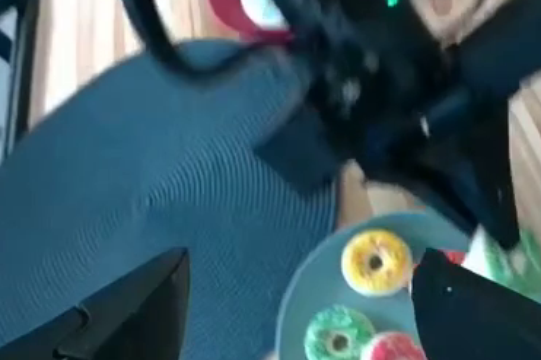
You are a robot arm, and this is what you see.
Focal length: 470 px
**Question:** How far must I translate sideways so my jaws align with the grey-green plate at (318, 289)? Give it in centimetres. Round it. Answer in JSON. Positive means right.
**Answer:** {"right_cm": 3}

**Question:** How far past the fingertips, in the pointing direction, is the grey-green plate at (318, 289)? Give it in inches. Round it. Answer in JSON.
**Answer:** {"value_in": 8}

